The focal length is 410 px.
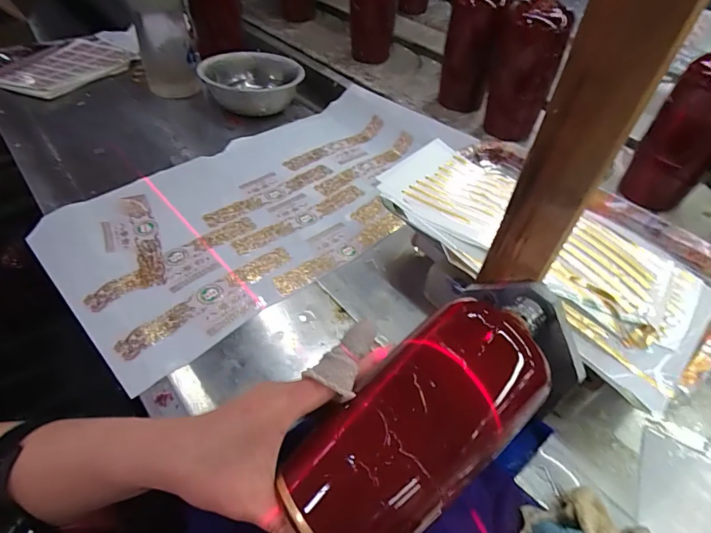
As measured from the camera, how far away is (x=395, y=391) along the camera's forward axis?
22.6 cm

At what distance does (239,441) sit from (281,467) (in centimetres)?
3.4

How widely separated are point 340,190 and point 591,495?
406mm

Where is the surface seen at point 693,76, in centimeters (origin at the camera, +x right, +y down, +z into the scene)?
(35.5, -20.0, 43.3)

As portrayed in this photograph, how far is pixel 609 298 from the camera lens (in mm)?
358

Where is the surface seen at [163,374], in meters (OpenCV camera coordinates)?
(-0.162, 0.091, 0.347)

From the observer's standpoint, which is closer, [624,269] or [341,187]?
[624,269]

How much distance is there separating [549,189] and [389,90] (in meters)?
0.510

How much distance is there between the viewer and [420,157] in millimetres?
456

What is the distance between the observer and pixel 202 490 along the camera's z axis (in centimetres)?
22.1

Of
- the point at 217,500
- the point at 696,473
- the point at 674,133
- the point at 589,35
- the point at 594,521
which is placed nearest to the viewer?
the point at 589,35

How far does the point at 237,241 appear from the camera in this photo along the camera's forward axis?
0.460m

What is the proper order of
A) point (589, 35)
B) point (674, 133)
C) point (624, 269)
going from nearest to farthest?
point (589, 35)
point (624, 269)
point (674, 133)

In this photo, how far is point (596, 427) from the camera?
0.345 m

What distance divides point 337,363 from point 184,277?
0.252 m

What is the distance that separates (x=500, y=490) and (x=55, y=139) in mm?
662

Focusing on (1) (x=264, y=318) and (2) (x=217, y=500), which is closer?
(2) (x=217, y=500)

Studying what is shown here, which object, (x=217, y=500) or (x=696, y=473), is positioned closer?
(x=217, y=500)

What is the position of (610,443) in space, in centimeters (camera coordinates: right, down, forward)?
(21.0, 14.5, 33.8)

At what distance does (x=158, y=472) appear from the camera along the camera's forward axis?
0.226m

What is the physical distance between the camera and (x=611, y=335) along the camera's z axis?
0.333 meters

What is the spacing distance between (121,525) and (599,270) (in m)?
0.501

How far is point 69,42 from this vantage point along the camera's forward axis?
0.746 metres
